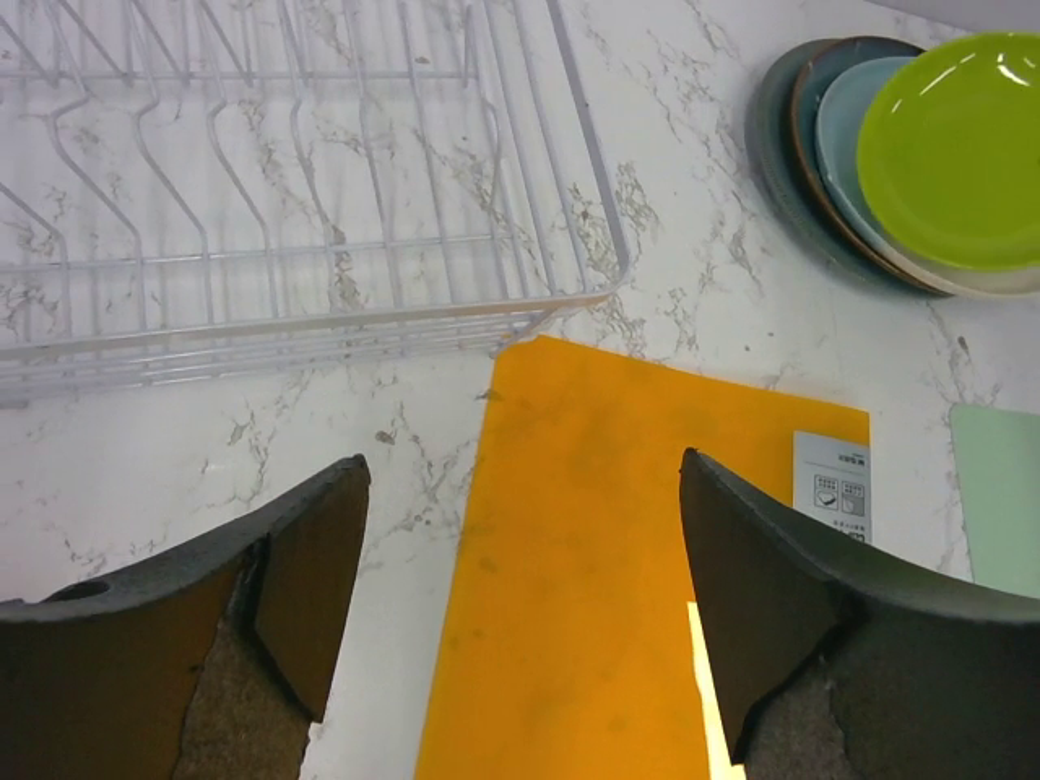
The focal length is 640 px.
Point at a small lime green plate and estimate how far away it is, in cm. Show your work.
Pixel: (948, 153)
Edge pixels: (948, 44), (948, 264)
Size in pixels = 264 − 44 = 220 px
Physical size ≈ 14.2 cm
Distance from the camera = focal length × physical size ÷ size in pixels = 640 × 14.2 ÷ 220 = 41.3 cm
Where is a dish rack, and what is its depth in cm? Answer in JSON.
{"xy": [251, 186], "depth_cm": 35.6}
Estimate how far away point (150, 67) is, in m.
0.358
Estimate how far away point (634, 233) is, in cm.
41.5
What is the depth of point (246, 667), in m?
0.086
